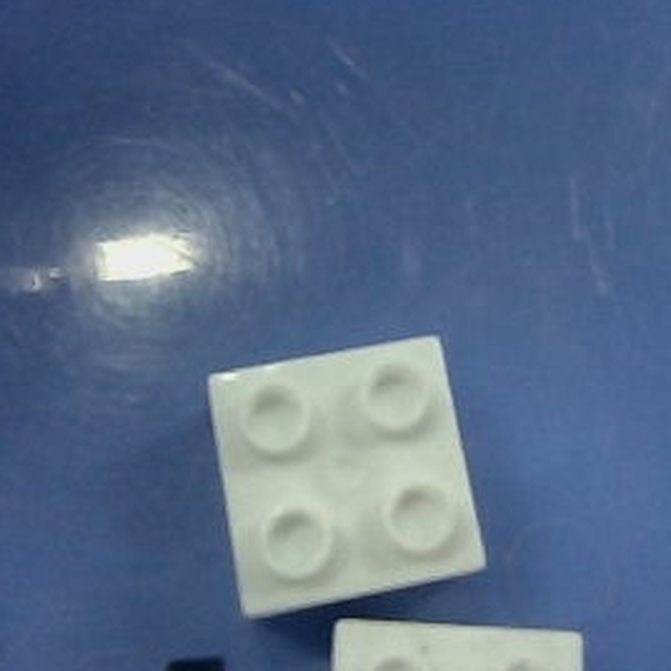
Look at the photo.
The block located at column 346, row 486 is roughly 3.1cm across.
